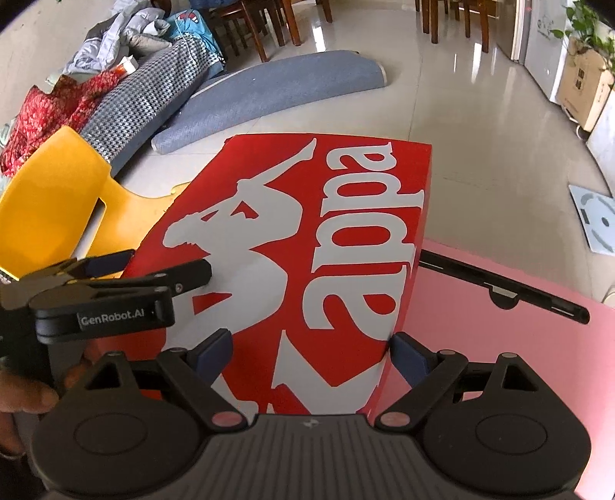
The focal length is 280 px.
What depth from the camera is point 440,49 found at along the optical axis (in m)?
1.263

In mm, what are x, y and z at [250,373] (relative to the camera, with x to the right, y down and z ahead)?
(-29, 53, 132)

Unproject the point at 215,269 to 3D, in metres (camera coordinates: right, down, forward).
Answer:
(-0.061, 0.002, 0.181)

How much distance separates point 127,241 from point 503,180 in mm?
966

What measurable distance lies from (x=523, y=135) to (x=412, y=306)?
996 millimetres

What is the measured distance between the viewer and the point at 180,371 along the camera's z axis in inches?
2.94

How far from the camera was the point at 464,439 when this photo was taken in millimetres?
45

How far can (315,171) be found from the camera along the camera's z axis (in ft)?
0.724

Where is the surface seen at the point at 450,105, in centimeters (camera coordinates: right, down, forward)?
(55.5, -63.3, 90.6)

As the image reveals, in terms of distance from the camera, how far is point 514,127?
79.5 centimetres

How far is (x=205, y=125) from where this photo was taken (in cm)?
99.0

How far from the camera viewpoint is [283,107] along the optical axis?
101.9 cm

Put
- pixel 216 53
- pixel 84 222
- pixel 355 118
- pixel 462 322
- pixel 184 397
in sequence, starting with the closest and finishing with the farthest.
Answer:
pixel 184 397 < pixel 462 322 < pixel 84 222 < pixel 355 118 < pixel 216 53

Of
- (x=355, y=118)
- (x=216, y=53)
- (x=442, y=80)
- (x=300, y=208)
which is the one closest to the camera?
(x=300, y=208)

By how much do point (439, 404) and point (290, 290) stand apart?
107 mm

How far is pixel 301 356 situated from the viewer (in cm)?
13.3

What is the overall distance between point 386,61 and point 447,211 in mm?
1080

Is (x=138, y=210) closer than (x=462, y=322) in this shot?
No

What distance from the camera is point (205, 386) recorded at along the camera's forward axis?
0.068 metres

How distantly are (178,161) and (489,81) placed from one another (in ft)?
4.987

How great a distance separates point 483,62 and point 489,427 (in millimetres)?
1931

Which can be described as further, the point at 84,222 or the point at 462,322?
the point at 84,222

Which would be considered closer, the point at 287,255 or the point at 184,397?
the point at 184,397
